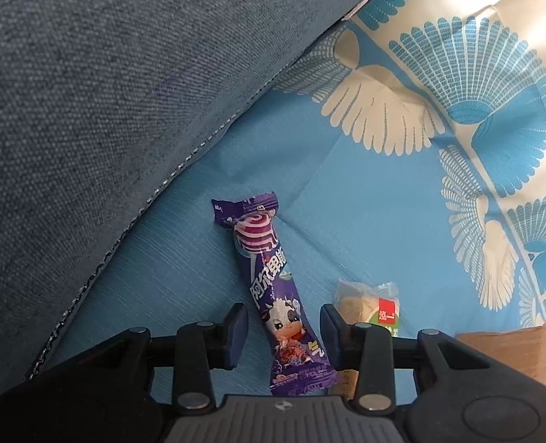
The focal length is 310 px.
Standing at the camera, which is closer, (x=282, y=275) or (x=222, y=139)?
(x=282, y=275)

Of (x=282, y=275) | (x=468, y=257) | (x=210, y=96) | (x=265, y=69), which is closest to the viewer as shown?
(x=210, y=96)

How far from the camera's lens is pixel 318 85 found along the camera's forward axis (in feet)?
0.874

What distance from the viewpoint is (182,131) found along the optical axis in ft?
0.318

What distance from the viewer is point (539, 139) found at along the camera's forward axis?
28.8 cm

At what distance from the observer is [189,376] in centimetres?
6.7

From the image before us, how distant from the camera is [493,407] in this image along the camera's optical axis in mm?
45

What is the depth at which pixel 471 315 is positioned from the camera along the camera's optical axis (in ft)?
0.968

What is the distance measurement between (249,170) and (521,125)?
1.157 ft

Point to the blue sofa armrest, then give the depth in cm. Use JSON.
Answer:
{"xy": [108, 83], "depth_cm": 4.6}

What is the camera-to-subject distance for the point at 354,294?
0.194 metres

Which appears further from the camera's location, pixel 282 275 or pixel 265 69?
pixel 282 275

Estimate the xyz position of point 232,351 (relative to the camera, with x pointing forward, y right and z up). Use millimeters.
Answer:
(97, -14, -44)

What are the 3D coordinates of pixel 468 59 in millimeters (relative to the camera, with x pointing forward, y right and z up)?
(253, 209, 181)

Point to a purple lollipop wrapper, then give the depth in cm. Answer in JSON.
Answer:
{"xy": [277, 291], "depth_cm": 15.6}

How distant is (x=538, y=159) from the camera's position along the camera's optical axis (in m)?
0.301

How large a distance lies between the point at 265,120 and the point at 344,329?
0.571 ft

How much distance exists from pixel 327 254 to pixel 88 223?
0.555 ft
